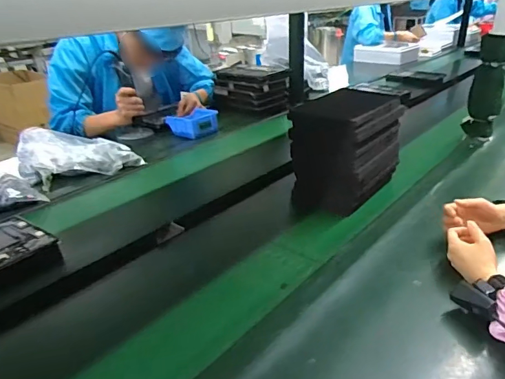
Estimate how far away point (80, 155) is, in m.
1.045
